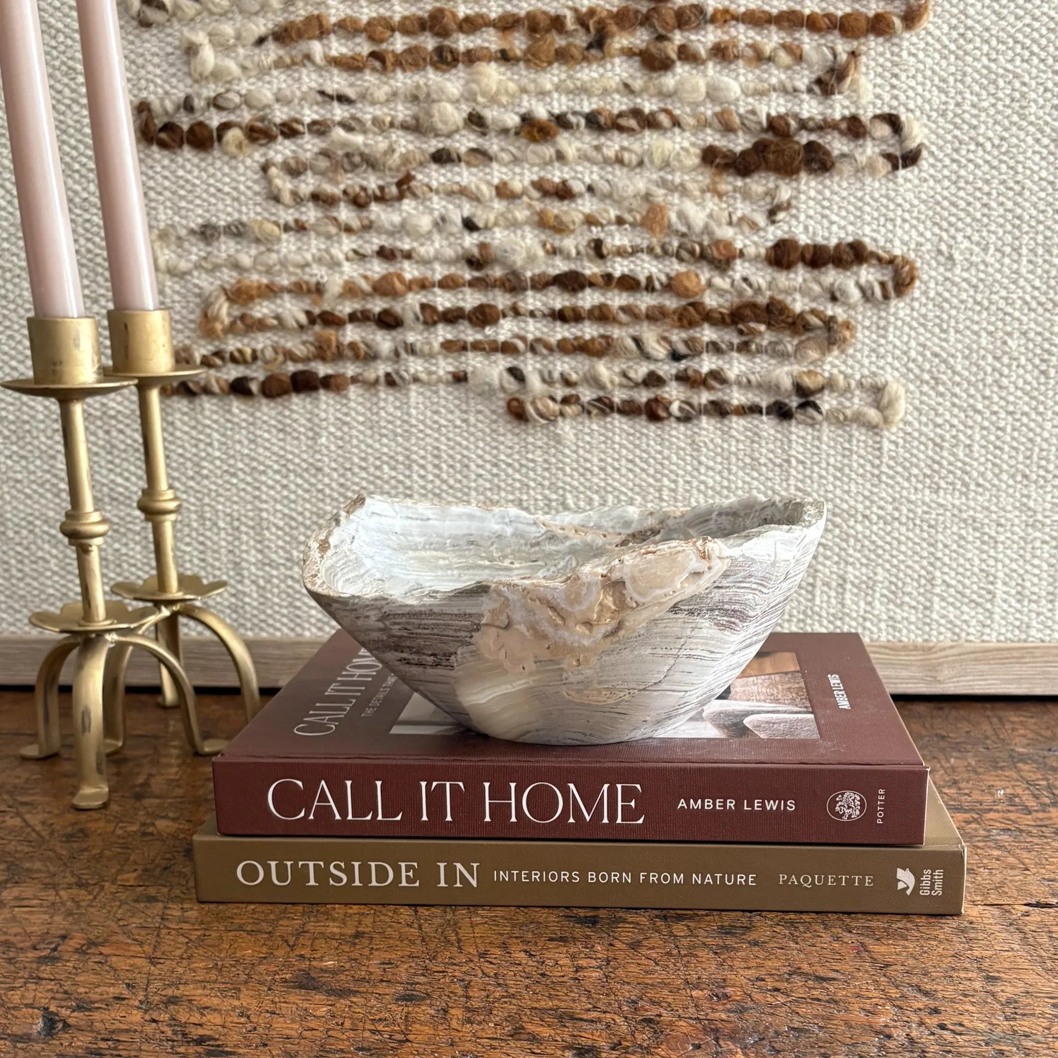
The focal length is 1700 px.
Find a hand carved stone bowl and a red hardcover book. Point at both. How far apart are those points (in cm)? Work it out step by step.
Hand carved stone bowl: at (561, 606), depth ≈ 61.0 cm
Red hardcover book: at (620, 790), depth ≈ 64.0 cm
Offset in the image plane ≈ 7.4 cm
Depth offset = 64.0 − 61.0 = 3.0 cm
Total distance = √(offset in the image plane² + depth offset²) = √(7.4² + 3.0²) = 8.0 cm
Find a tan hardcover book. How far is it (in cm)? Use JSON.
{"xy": [591, 873], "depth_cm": 64.6}
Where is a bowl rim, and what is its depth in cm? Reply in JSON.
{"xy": [483, 585], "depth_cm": 61.1}
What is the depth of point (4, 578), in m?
0.90
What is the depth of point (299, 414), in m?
0.87
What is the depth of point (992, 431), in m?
0.85
